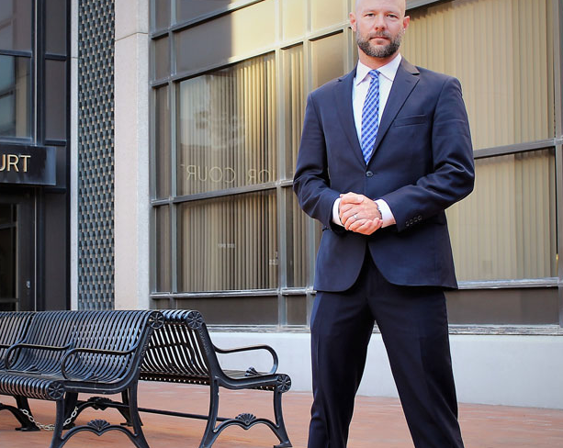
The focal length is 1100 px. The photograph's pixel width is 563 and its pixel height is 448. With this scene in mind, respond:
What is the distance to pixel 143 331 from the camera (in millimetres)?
7971

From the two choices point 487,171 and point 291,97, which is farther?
point 291,97

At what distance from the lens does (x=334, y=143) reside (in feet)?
13.7

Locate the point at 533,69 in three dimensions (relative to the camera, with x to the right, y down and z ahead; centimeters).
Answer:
(253, -156, 1111)

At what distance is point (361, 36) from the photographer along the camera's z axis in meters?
4.14

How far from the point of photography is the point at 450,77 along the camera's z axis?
4073 mm

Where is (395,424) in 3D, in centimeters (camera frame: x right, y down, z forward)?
(98, 173, 950)

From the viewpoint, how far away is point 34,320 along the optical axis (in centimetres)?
996

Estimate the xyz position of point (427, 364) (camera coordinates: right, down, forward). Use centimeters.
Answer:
(52, 50, 392)

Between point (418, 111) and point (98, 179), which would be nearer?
point (418, 111)

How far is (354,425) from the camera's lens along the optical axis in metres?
9.46

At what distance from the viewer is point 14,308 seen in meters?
18.0

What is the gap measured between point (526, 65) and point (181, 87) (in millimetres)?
6770

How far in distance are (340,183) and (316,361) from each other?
2.22ft

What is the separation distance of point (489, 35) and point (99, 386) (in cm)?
609

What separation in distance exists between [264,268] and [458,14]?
4559mm

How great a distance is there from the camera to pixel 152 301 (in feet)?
55.9

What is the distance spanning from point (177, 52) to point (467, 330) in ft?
23.9

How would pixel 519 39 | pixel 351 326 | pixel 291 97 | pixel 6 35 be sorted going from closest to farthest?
pixel 351 326 < pixel 519 39 < pixel 291 97 < pixel 6 35

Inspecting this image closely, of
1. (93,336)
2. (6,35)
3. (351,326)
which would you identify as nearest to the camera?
(351,326)

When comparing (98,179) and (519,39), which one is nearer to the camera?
(519,39)

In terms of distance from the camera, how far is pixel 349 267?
13.1 feet

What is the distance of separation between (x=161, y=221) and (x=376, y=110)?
42.7 ft
